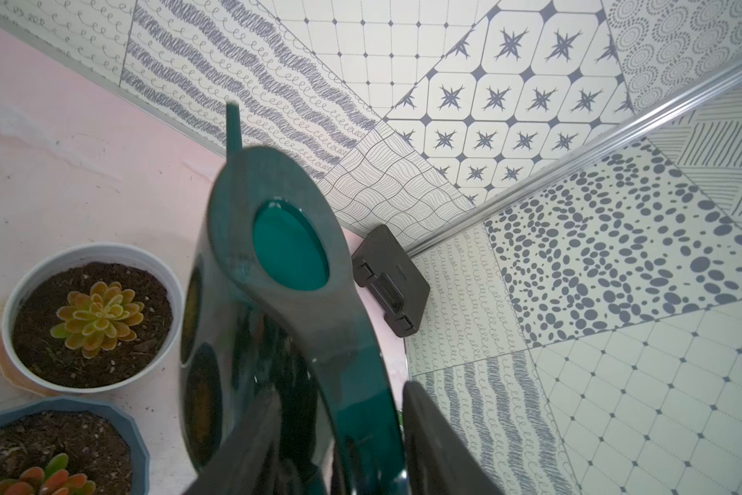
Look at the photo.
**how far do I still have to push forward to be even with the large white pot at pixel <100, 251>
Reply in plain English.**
Around 0.184m forward.

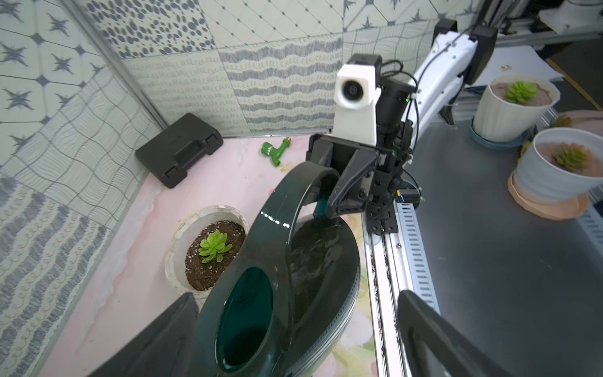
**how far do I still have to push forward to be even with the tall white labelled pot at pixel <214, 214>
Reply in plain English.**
Around 0.319m forward.

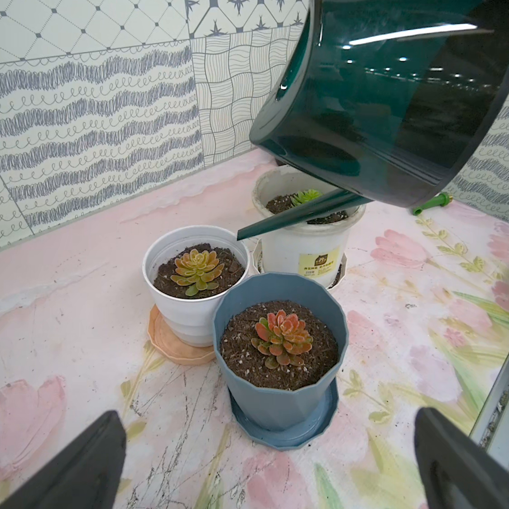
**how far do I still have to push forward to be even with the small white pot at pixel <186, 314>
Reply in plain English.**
Around 0.218m forward.

